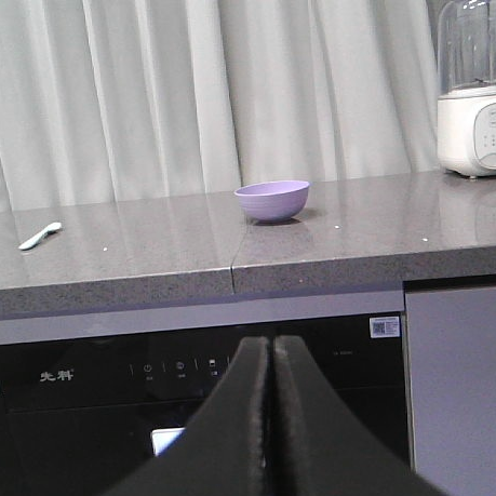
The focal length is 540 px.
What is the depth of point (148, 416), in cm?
80.8
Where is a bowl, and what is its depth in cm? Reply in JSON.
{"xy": [267, 202], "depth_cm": 91.8}
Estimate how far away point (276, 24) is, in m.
1.244
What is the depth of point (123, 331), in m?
0.779
